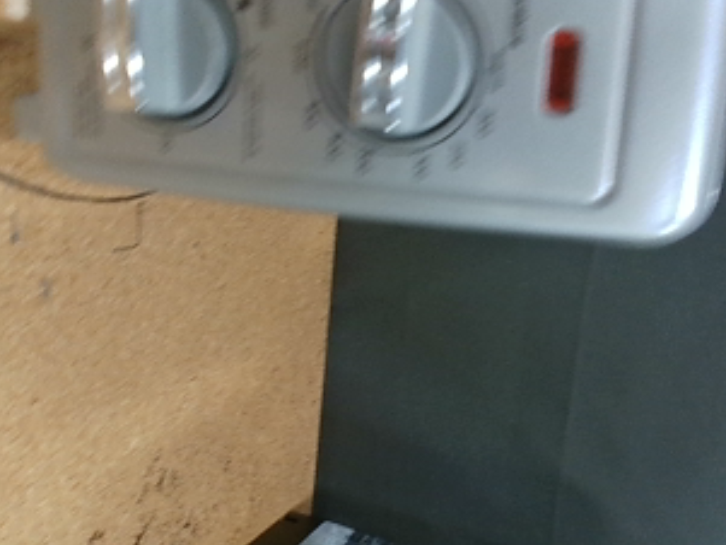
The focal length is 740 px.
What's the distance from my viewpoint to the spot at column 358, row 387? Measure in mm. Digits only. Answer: 589
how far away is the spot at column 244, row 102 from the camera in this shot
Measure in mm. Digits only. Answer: 190
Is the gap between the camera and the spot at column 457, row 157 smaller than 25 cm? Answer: Yes.
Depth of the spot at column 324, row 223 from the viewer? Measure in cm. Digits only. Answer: 56
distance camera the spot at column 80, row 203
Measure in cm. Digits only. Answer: 33
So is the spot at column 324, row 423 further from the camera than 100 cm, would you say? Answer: No.
